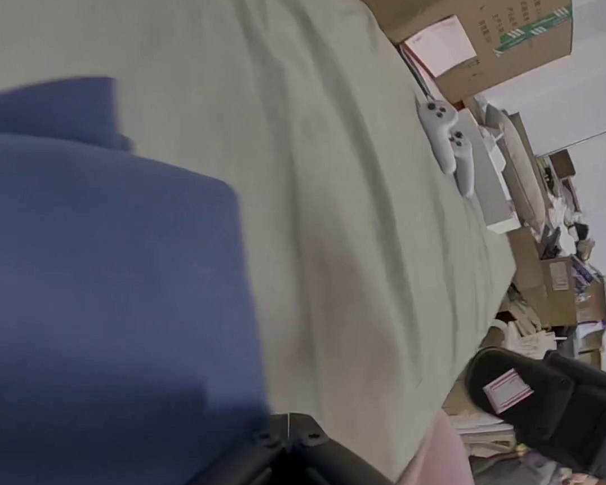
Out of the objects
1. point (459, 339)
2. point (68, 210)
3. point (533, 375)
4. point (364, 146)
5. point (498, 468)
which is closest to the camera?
point (68, 210)

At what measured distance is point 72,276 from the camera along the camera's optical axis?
0.268ft

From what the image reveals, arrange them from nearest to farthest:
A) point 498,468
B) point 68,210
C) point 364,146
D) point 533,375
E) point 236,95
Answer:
1. point 68,210
2. point 533,375
3. point 236,95
4. point 364,146
5. point 498,468

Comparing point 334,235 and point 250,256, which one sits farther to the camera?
point 334,235

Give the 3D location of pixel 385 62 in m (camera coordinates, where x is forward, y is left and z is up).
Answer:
(0.451, -0.130, 0.286)

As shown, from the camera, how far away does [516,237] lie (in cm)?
128.8

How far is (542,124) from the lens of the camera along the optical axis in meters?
1.994

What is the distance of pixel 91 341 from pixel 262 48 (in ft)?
0.692

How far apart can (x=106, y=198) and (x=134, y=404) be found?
0.069 metres

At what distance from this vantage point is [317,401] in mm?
137

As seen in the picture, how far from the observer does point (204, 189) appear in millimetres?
125

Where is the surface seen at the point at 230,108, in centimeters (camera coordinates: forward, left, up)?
(15.9, 3.7, 7.2)

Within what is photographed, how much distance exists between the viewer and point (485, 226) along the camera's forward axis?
609 millimetres

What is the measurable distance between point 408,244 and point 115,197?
0.737ft

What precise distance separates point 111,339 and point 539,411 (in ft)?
0.613

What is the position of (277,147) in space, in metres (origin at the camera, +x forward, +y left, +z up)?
(0.176, 0.014, 0.054)

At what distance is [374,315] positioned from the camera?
19.2 centimetres

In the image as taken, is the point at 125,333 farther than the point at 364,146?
No

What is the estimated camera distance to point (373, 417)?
0.164 m

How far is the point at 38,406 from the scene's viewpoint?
0.061m

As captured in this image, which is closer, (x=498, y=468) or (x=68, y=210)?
(x=68, y=210)

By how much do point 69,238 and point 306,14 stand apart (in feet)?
1.070

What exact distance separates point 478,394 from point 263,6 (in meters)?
0.323
